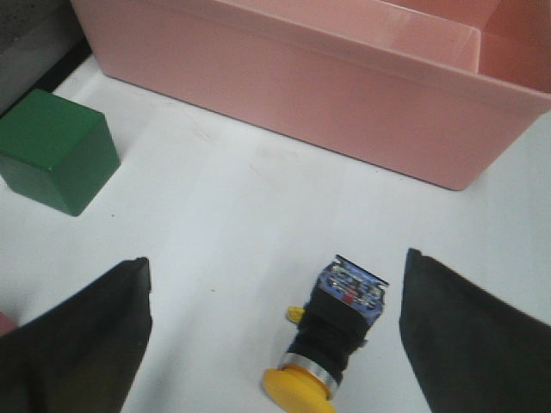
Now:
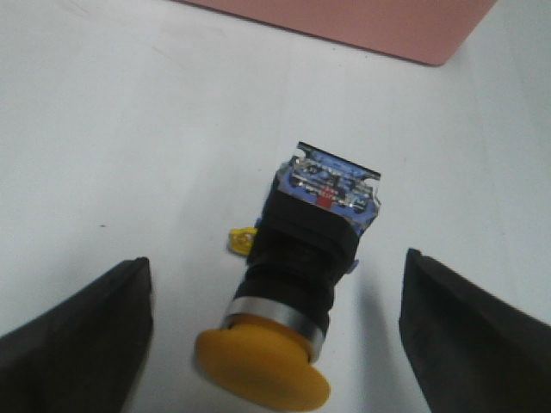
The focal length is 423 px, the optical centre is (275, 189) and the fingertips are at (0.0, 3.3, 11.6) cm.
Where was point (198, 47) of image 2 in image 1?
[279, 167]
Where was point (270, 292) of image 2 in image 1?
[308, 353]
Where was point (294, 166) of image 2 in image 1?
[331, 271]
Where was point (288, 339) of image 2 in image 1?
[316, 384]
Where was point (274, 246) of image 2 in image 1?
[313, 324]
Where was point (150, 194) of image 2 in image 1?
[241, 273]
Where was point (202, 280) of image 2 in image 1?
[268, 335]
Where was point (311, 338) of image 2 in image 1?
[330, 386]
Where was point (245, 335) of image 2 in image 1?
[291, 376]
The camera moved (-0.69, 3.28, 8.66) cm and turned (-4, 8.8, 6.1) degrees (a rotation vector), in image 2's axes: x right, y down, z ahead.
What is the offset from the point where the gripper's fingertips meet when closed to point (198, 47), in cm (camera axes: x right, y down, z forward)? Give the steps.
Same point in image 1: (279, 167)
Lens distortion: small
Without the rotation = (279, 167) rotated by (4, -8.8, -6.1) degrees = (210, 140)
Disparity in y = 140 - 47 = 93 px
Pixels from centre = 140 - 189 = -49 px
Depth = (focal length * move down - pixels from centre * move ahead) / disparity = (423 * 3.28 - (-49) * 8.66) / 93 = (1387.44 - (-424.34)) / 93 = 1811.78 / 93 = 19.5 cm
Right of the camera = (x - centre x) * depth / focal length = (198 - 275) * 19.5 / 423 = -3.5 cm
Down from the camera = (y - centre y) * depth / focal length = (47 - 189) * 19.5 / 423 = -6.5 cm
Offset = (right, down, depth) - fingertips = (-3.5, -6.5, 19.5) - (0.0, 3.3, 11.6) = (-3.5, -9.8, 7.9) cm
Between the fingers? no
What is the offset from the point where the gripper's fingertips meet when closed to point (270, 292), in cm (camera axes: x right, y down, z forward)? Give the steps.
Same point in image 1: (308, 353)
Lens distortion: small
Without the rotation = (308, 353) rotated by (4, -8.8, -6.1) degrees = (258, 319)
Disparity in y = 319 - 292 = 27 px
Pixels from centre = 319 - 189 = 130 px
Depth = (focal length * move down - pixels from centre * move ahead) / disparity = (423 * 3.28 - 130 * 8.66) / 27 = (1387.44 - 1125.8) / 27 = 261.64 / 27 = 9.7 cm
Right of the camera = (x - centre x) * depth / focal length = (270 - 275) * 9.7 / 423 = -0.1 cm
Down from the camera = (y - centre y) * depth / focal length = (292 - 189) * 9.7 / 423 = 2.4 cm
Offset = (right, down, depth) - fingertips = (-0.1, 2.4, 9.7) - (0.0, 3.3, 11.6) = (-0.1, -0.9, -1.9) cm
Between the fingers? maybe
